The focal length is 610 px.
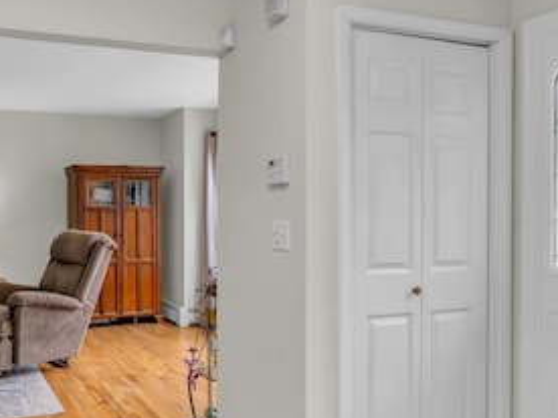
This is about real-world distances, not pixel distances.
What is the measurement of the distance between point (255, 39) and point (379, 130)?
690 millimetres

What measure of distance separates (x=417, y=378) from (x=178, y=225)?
4.39 meters

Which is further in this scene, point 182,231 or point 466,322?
point 182,231

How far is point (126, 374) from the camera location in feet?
14.8

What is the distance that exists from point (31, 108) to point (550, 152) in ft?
17.0

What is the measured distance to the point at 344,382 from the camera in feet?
8.15

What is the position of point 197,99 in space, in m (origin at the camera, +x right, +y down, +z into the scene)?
(-0.85, -1.10, 6.08)

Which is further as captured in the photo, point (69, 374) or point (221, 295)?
point (69, 374)

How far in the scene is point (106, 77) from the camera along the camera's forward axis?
16.2ft

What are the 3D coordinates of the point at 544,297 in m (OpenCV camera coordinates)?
(1.12, 0.39, 2.87)

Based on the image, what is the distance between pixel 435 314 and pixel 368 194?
2.07 ft

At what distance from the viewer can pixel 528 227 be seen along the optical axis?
2.90m

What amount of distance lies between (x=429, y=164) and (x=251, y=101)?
82 centimetres

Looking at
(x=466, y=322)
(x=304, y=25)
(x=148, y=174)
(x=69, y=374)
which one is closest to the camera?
(x=304, y=25)

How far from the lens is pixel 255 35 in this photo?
277cm

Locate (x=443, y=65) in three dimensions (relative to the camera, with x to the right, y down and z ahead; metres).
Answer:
(0.69, -0.63, 2.83)

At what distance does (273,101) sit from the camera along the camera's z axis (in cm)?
263

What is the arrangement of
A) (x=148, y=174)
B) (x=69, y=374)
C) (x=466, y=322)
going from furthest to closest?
(x=148, y=174), (x=69, y=374), (x=466, y=322)

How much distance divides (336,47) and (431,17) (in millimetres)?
537

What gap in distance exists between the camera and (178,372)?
4.62 m

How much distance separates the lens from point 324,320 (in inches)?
96.8

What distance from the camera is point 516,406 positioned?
9.73 feet

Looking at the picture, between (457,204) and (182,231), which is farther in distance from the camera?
(182,231)
